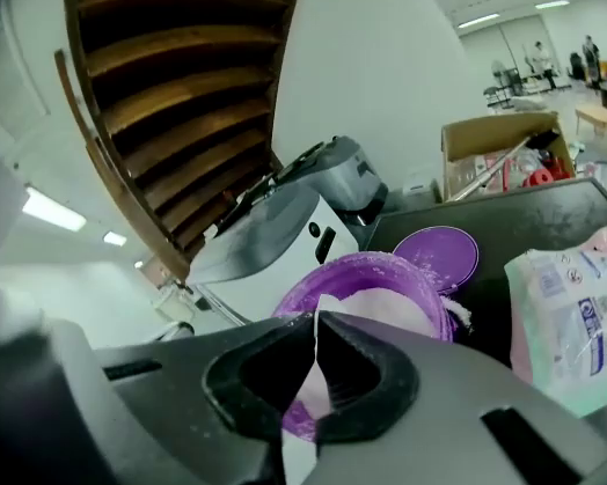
- How far into the scene is the white washing machine at [286, 227], counting from the camera, in mm?
= 481
- Could you estimate how far the spot at pixel [402, 214] is from the camera, in mm?
= 440
- Less than 2000 mm between the lens and the spot at pixel [184, 162]? Return a boolean.
= True
- Is it the case that the spot at pixel [437, 262] lies farther from the camera than the spot at pixel [377, 239]? Return a boolean.
= False
- Less than 700 mm from the camera: is that where the spot at pixel [375, 203] is? Return a boolean.
= False
- Distance of the spot at pixel [271, 169] from the lens, in mm?
= 1850
- Let me know the depth of the spot at pixel [419, 235]. (Unit: mm)
= 336
- How far does the spot at pixel [437, 262] sit from the white washing machine at [286, 227], in mm?
= 369
